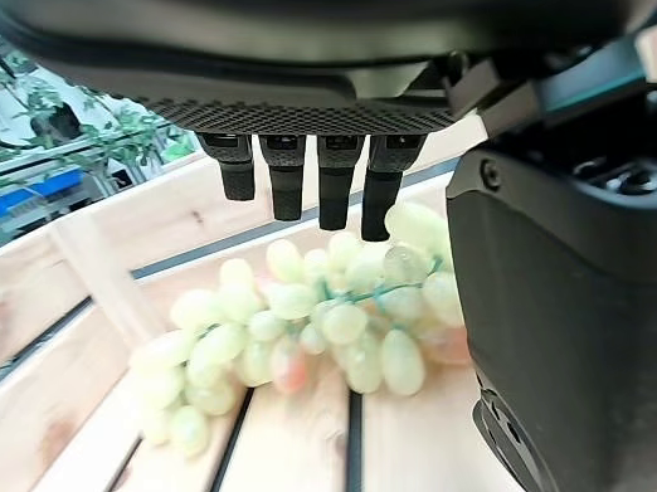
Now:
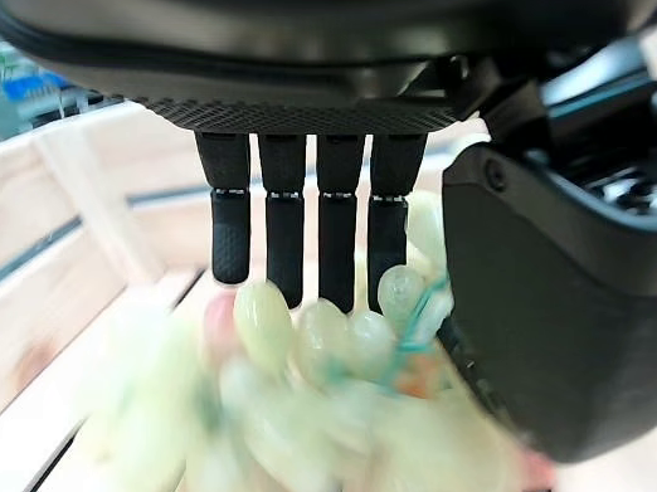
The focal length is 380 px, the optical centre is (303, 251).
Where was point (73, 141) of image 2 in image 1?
[83, 226]
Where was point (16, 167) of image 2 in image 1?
[35, 257]
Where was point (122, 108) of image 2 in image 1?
[124, 193]
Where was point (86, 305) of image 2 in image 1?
[102, 375]
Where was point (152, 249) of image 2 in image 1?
[158, 316]
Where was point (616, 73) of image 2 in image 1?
moved
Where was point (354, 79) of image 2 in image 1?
on the gripper
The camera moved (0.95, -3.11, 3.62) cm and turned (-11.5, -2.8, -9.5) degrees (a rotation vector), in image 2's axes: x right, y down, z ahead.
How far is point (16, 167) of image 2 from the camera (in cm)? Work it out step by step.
Match in image 1: (35, 257)
Lens distortion: small
Without the rotation = (35, 257) rotated by (11.5, 2.8, 9.5) degrees = (64, 138)
Disparity in x = 64 - 16 = 48 px
Pixels from centre = 64 - 303 = -239 px
Depth = (focal length × move right - pixels from centre × move ahead) / disparity = (380 × 0.95 - (-239) × 3.62) / 48 = (361 - (-865.18)) / 48 = 1226.18 / 48 = 25.5 cm
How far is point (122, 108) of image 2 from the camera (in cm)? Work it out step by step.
Match in image 1: (124, 193)
Lens distortion: small
Without the rotation = (124, 193) rotated by (11.5, 2.8, 9.5) degrees = (155, 85)
Disparity in x = 155 - 122 = 33 px
Pixels from centre = 155 - 303 = -148 px
Depth = (focal length × move right - pixels from centre × move ahead) / disparity = (380 × 0.95 - (-148) × 3.62) / 33 = (361 - (-535.76)) / 33 = 896.76 / 33 = 27.2 cm
